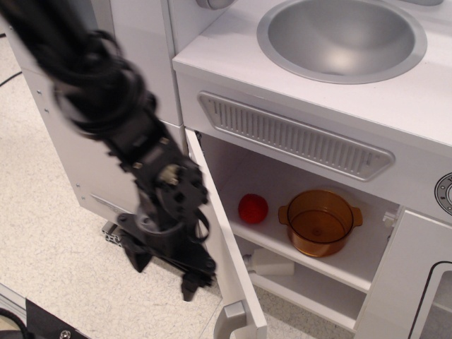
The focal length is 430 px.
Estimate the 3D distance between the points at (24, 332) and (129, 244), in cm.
14.0
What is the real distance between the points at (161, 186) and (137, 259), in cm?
15.6
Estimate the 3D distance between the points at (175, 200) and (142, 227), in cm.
3.8
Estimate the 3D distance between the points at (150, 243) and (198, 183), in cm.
8.0
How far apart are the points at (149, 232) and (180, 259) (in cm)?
5.0
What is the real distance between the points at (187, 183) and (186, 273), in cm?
11.4
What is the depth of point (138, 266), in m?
0.419
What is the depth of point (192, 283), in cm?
37.0
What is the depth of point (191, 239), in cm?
37.9
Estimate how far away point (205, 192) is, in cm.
32.4
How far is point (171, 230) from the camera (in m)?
0.332
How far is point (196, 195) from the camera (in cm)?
31.8
